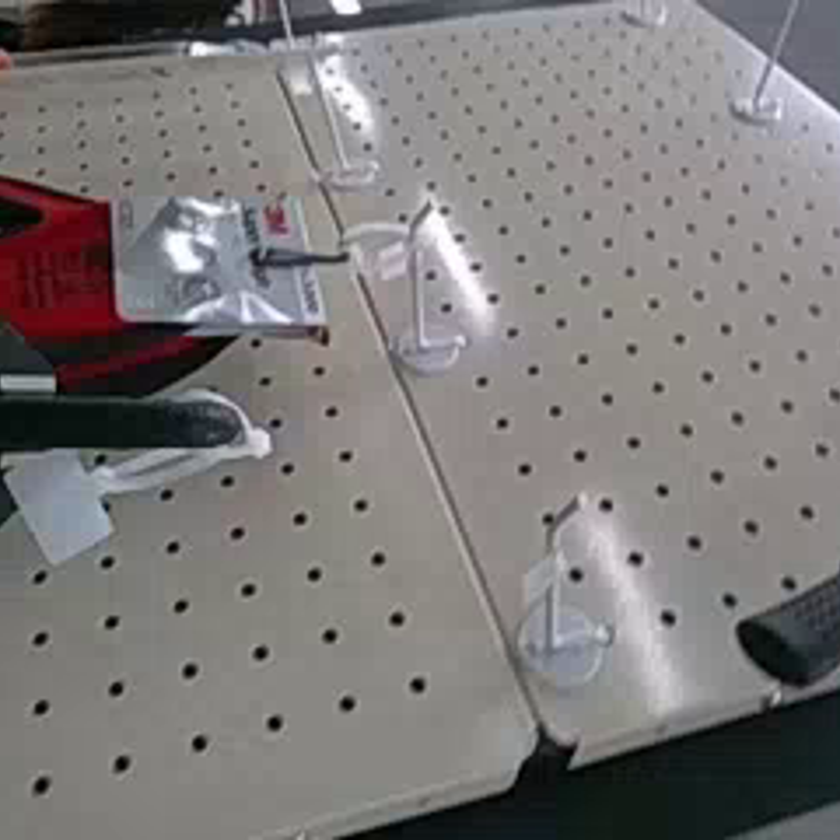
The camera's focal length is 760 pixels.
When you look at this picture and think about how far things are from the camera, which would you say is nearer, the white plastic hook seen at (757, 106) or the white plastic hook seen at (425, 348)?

the white plastic hook seen at (425, 348)

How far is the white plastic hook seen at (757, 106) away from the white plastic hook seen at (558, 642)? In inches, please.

18.3 inches

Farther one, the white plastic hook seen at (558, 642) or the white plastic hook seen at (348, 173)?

the white plastic hook seen at (348, 173)

